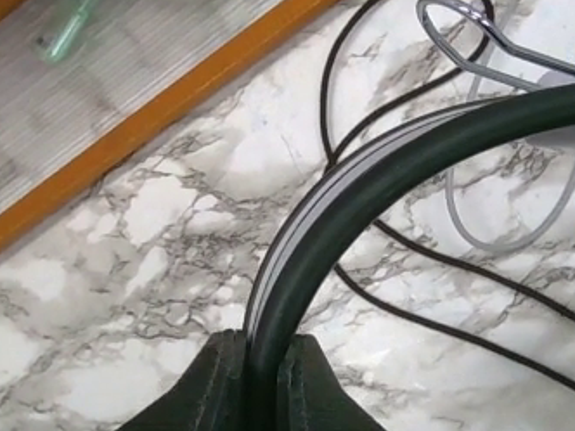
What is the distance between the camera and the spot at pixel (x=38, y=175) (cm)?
Approximately 51.3 cm.
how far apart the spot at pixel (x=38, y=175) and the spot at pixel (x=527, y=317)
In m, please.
Estimated: 0.360 m.
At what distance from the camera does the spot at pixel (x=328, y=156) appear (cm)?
Estimated at 43.3 cm.
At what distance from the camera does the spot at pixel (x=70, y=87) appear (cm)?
The spot at pixel (x=70, y=87) sits about 51.8 cm away.
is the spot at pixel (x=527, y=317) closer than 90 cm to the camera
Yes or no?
yes
